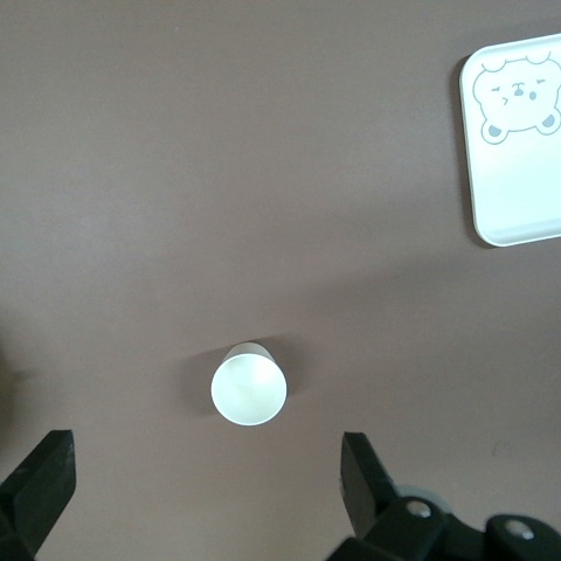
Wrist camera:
Query: Determine whether the tray at (x=538, y=151) is down or up from the cup at (x=249, y=387) in the image.
Result: up
Query: Is the cup at (x=249, y=387) wider than 0.04 m in width?
Result: Yes.
Query: Answer right or left: where is the cup at (x=249, y=387) relative to the tray at (x=538, y=151) in the photo?
Result: left
